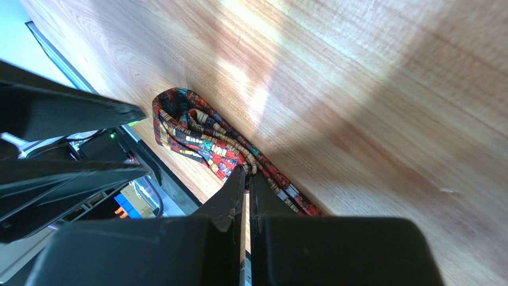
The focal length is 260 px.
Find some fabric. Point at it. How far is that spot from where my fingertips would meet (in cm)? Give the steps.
Where the fingertips would meet: at (249, 171), depth ≈ 14.9 cm
Fabric: at (193, 130), depth ≈ 14.4 cm
Ahead = object depth - fingertip depth = 14.4 - 14.9 = -0.5 cm
Right of the fingertips ≈ -3.2 cm
Down from the fingertips ≈ -2.4 cm
Straight-line distance = sqrt(ahead^2 + right^2 + down^2) = sqrt((-0.5)^2 + (-3.2)^2 + (-2.4)^2) = 4.0 cm
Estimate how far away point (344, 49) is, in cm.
7.0
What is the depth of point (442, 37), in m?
0.05
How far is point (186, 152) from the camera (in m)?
0.15
